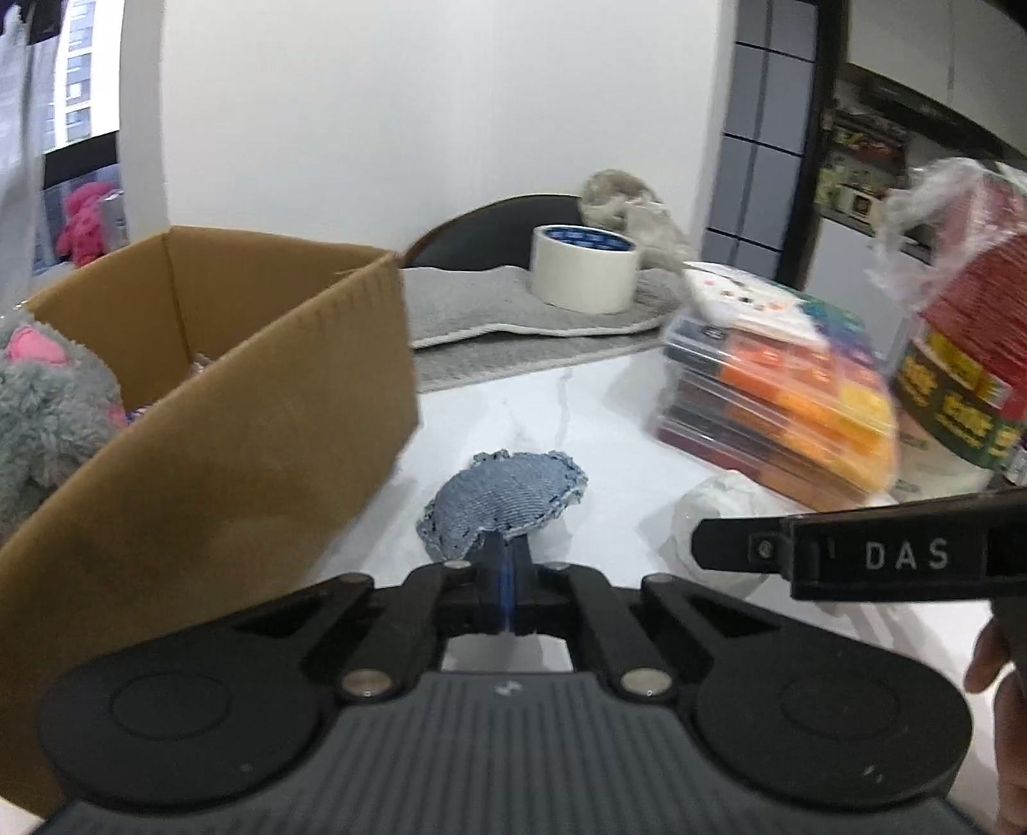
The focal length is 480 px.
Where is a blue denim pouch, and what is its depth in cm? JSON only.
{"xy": [504, 501], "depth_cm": 15.6}
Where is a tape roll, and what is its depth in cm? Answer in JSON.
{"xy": [585, 267], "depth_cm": 32.8}
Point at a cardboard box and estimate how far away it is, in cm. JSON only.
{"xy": [212, 450], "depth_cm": 9.3}
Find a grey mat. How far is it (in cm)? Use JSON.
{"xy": [488, 315], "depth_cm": 30.8}
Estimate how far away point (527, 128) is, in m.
0.76
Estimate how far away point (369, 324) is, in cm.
14.2
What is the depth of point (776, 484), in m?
0.21
